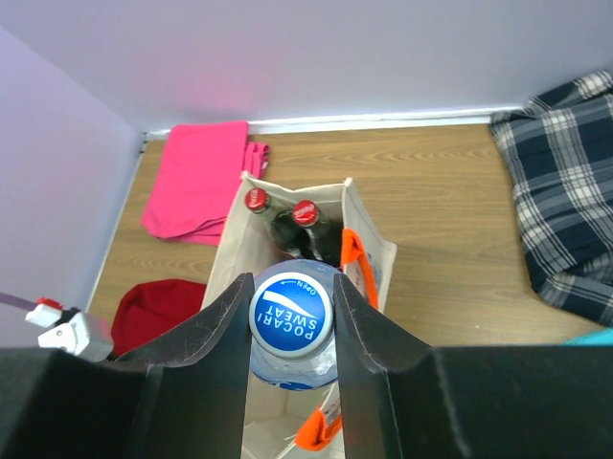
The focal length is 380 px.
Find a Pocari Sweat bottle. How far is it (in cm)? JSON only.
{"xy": [290, 308], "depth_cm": 13.0}
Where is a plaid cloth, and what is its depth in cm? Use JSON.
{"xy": [554, 142], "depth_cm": 56.4}
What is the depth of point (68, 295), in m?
0.850
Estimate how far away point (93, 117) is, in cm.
88.5
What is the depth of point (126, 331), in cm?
73.8
